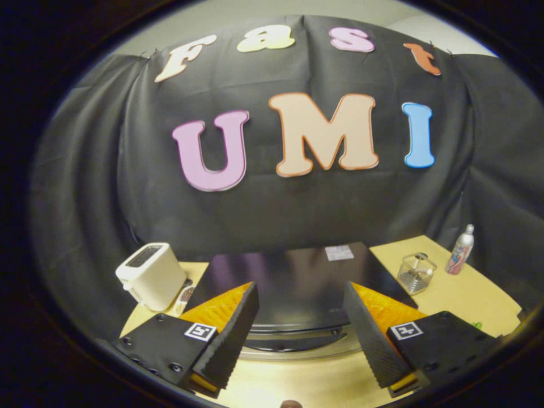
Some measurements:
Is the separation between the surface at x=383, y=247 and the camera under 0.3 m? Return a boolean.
False

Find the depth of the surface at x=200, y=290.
Approx. 0.255 m

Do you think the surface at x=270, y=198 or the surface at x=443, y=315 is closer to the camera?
The surface at x=443, y=315

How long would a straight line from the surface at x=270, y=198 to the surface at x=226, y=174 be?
Approx. 0.174 m

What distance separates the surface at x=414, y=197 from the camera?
Approx. 0.586 m

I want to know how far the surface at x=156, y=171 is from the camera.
Approx. 0.610 m

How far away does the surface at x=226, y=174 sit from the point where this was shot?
Approx. 0.605 m

